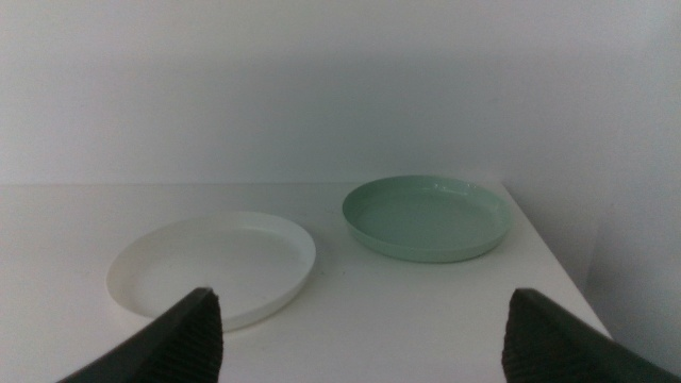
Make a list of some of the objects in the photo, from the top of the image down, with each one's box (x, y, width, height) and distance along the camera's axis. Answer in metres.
1. green plate: [343, 176, 168, 87], 0.561 m
2. white plate: [107, 212, 209, 119], 0.477 m

